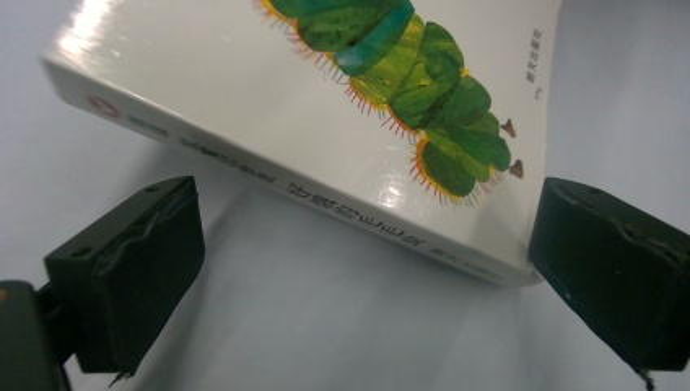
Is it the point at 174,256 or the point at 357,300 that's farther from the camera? Farther: the point at 357,300
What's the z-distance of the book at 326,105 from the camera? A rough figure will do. Roughly 8 centimeters.
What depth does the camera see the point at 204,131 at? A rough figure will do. Estimated at 7 centimeters.
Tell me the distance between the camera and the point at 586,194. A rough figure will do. 7 centimeters.
